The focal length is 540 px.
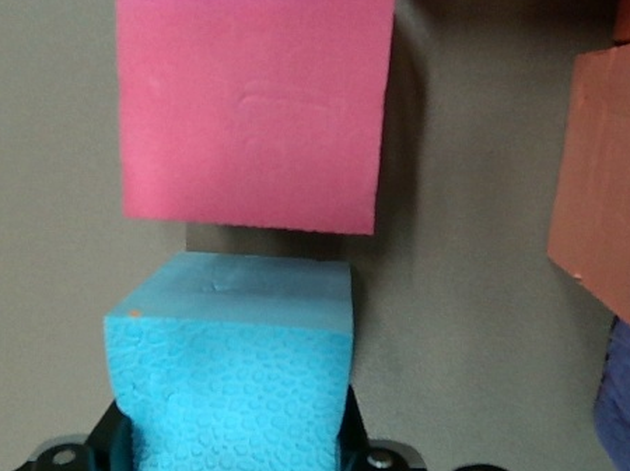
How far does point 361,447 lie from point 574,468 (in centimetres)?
11.4

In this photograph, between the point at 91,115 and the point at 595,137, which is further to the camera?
the point at 91,115

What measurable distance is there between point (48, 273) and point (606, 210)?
7.18 inches

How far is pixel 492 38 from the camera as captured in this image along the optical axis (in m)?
0.16

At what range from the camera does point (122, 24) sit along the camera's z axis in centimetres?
11.4

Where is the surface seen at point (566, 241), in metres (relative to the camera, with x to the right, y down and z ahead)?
(0.072, 0.002, 0.162)

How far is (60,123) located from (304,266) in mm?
98

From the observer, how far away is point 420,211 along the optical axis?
17.8cm

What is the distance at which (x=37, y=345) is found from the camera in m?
0.20

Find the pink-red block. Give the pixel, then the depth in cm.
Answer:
(256, 91), 11.7 cm

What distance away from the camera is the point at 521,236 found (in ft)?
0.58

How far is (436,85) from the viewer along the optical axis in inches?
6.60

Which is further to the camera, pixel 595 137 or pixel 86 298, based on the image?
pixel 86 298

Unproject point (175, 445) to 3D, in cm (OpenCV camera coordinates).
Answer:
(-3.4, 5.1, 13.0)

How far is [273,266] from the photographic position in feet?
0.57

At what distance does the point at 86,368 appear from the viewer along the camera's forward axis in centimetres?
20.6

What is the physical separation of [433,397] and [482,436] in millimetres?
23

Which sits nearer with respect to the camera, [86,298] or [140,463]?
[140,463]
